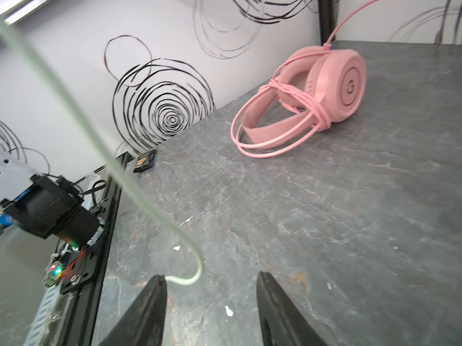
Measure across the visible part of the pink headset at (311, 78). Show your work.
Real size ≈ 14.3 cm
Endpoints: (293, 53), (341, 121)
Size in the image = √((341 − 293)² + (121 − 53)²) = 83 px
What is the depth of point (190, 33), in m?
0.532
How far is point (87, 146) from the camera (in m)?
0.620
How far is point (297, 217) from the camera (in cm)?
24.8
